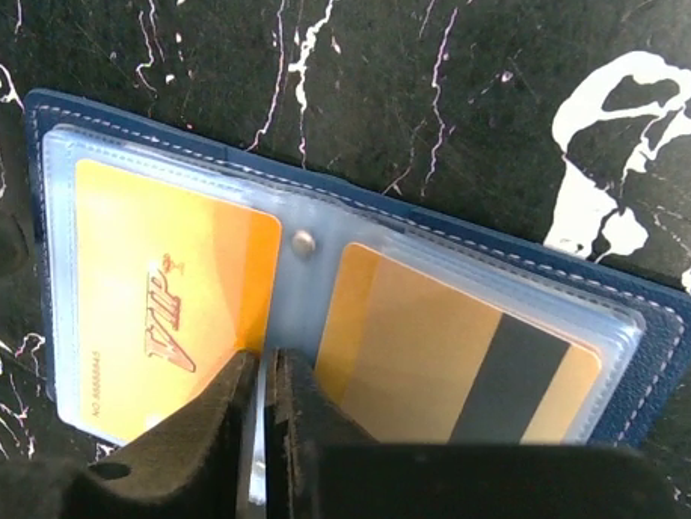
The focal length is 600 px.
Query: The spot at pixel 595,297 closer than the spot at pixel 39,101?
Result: yep
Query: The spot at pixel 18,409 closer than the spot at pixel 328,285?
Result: nope
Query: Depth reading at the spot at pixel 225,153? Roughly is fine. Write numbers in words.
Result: thirteen centimetres
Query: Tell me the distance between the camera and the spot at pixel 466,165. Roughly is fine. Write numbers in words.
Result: twelve centimetres
